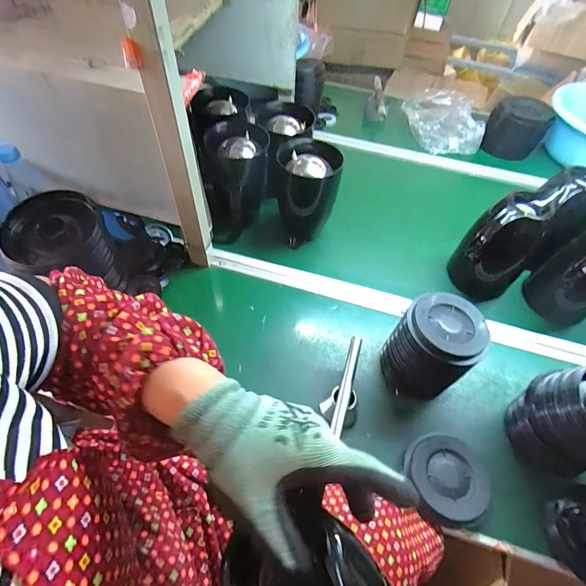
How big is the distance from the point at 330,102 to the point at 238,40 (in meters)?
0.37

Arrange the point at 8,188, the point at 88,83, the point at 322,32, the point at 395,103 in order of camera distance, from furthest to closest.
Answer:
1. the point at 322,32
2. the point at 395,103
3. the point at 8,188
4. the point at 88,83

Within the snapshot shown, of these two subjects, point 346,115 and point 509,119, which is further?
point 346,115

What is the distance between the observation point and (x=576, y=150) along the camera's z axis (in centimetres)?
101.8

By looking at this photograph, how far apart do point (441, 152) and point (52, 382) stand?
1.08m

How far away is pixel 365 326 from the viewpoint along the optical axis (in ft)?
2.21

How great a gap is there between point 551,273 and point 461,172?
46.7 cm

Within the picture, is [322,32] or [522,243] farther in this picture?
[322,32]

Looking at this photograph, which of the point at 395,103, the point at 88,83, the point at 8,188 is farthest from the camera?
the point at 395,103

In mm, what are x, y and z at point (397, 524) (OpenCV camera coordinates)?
(120, 267, 408)

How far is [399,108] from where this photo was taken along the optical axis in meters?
1.12

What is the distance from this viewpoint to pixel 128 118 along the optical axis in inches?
22.62

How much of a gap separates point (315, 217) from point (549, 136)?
2.573ft

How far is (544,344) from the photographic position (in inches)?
25.72

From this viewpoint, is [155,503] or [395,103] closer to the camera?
[155,503]

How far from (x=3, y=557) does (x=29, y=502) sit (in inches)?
1.00

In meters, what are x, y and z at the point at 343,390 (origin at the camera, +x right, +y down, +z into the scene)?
(0.077, 0.148, 0.535)

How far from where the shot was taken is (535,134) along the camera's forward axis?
1013 millimetres

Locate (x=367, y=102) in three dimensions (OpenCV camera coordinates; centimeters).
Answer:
(24.6, -62.6, 115.9)

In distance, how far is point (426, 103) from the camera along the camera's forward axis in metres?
1.15

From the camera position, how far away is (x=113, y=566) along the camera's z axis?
24.2 cm

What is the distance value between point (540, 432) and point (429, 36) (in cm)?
182.5

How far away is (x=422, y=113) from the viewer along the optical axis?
1128 mm
